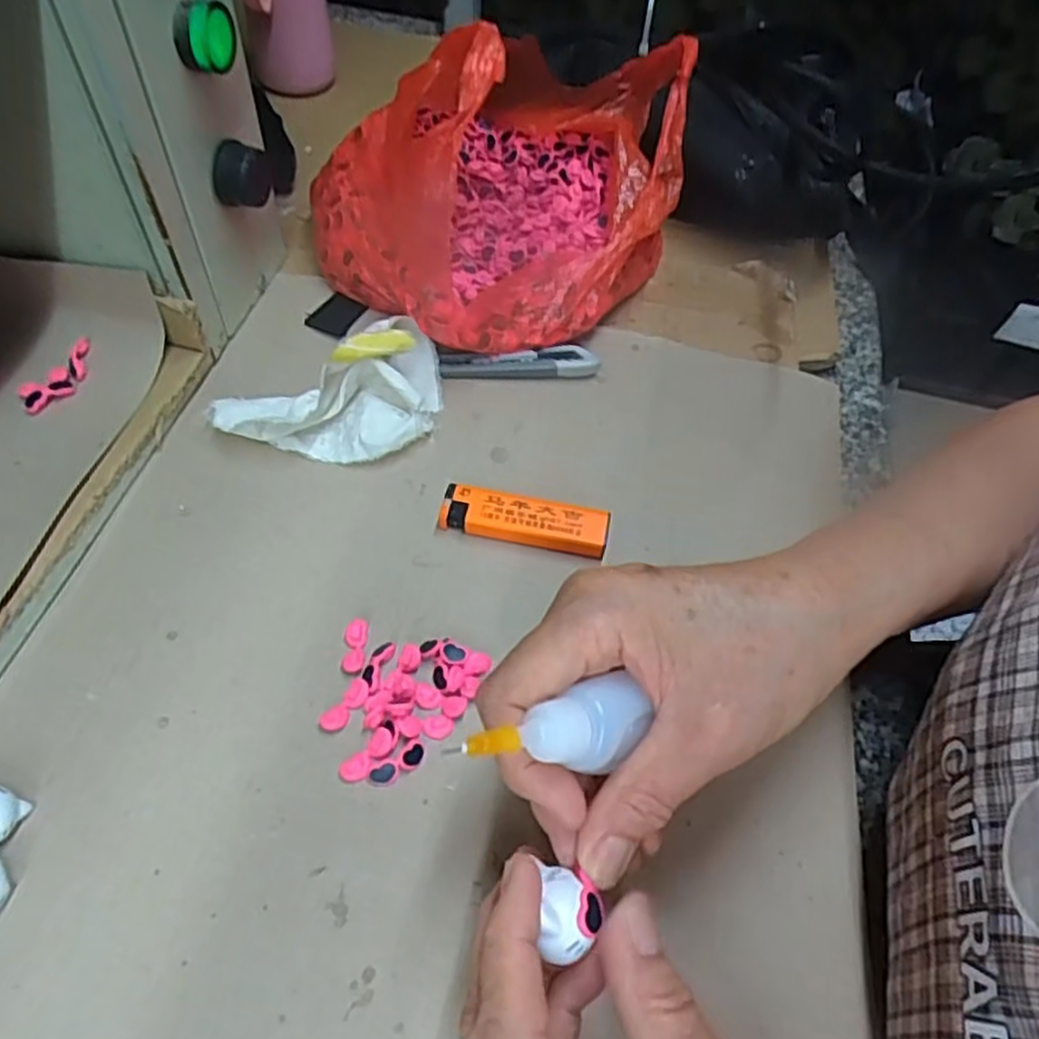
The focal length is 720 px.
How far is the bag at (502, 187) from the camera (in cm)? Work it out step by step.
Endpoints: (309, 187), (680, 187)
Actual span ≈ 20.7 cm
Apparent span = 680 - 309 = 371 px
Depth = focal length * actual span / apparent span = 720 * 20.7 / 371 = 40.2 cm
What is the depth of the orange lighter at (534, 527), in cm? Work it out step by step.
Endpoints: (440, 505), (607, 537)
Actual span ≈ 8.2 cm
Apparent span = sqrt((607 - 440)^2 + (537 - 505)^2) = 170 px
Depth = focal length * actual span / apparent span = 720 * 8.2 / 170 = 34.7 cm
